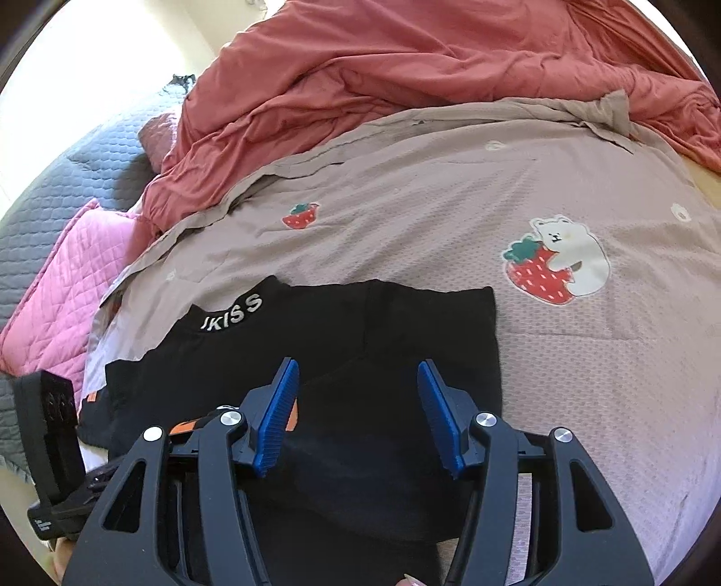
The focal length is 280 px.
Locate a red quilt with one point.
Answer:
(405, 59)

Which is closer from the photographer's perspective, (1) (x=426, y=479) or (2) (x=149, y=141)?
(1) (x=426, y=479)

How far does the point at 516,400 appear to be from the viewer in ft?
0.467

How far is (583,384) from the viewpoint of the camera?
0.411 feet

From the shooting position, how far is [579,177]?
0.703ft

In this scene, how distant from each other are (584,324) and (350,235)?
0.241 m

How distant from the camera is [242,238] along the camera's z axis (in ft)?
1.278

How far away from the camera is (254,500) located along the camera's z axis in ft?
0.511

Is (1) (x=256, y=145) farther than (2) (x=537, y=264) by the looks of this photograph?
Yes

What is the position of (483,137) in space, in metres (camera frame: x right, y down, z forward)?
(0.173, -0.219, 0.307)

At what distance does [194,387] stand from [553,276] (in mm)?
354

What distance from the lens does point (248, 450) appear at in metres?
0.066

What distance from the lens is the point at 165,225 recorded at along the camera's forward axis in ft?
1.841

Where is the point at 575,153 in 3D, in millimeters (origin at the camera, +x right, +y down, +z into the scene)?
(281, -184, 238)

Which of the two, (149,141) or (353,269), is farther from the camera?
(149,141)

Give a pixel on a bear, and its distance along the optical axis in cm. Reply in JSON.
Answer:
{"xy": [559, 257], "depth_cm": 17.9}

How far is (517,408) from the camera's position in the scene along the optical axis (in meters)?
0.139

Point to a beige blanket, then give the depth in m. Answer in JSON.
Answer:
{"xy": [405, 203], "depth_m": 0.291}

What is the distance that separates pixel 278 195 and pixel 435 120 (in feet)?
0.907

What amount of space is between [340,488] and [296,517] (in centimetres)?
4.2
